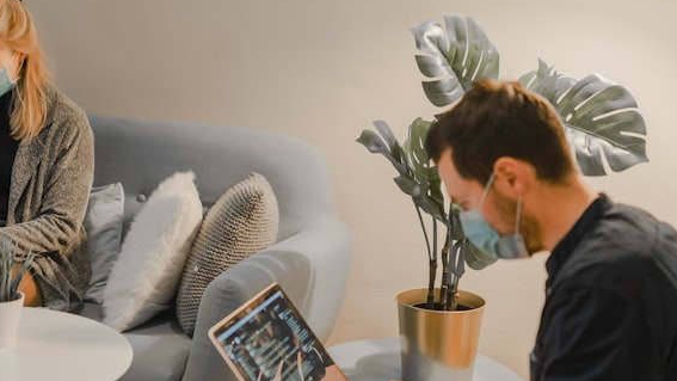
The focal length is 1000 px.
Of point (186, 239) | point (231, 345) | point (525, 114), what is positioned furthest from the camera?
point (186, 239)

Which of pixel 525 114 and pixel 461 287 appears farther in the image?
pixel 461 287

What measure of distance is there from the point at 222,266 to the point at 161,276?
0.16 meters

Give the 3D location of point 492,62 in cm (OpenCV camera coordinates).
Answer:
(33, -28, 217)

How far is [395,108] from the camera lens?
9.54ft

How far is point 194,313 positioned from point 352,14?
1.01 metres

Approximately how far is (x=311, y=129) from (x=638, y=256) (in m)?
1.86

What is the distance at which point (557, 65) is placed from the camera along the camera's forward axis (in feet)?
9.00

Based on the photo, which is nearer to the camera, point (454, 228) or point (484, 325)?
point (454, 228)

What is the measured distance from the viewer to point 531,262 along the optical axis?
284cm

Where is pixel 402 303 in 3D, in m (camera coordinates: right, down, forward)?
(0.14, 0.25, 2.20)

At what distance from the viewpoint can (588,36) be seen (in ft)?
8.88

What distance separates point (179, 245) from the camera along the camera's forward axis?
8.19 feet

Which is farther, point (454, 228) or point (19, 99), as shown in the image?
point (19, 99)

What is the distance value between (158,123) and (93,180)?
25cm

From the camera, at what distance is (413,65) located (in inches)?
113

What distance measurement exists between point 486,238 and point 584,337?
0.31 metres

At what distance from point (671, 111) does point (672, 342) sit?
62.3 inches

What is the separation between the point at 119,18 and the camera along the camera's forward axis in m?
3.19

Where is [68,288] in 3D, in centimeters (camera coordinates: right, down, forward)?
(-71, 26, 261)

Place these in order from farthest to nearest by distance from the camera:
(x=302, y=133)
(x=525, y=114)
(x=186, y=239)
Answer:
(x=302, y=133)
(x=186, y=239)
(x=525, y=114)

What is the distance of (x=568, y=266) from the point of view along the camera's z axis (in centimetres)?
126

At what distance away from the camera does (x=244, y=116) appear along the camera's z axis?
3068 mm
